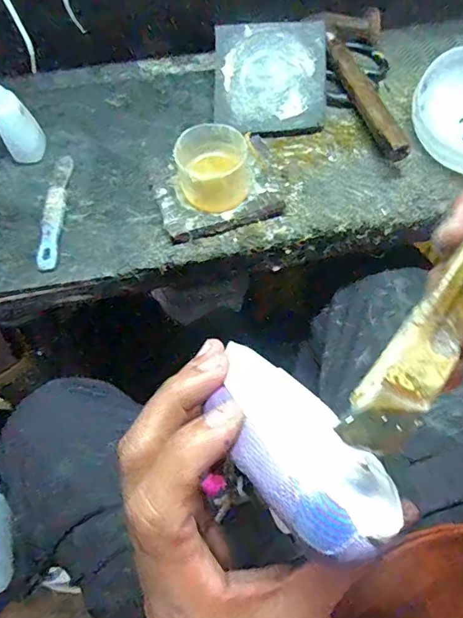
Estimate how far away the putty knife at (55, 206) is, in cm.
45.7
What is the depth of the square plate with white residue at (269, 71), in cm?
49.8
